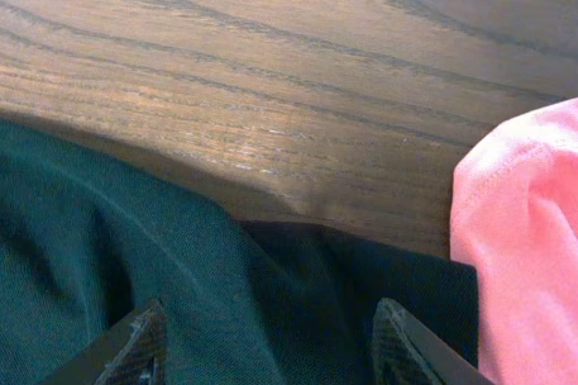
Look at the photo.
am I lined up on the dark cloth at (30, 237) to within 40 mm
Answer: no
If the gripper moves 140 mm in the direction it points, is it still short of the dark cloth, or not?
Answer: no
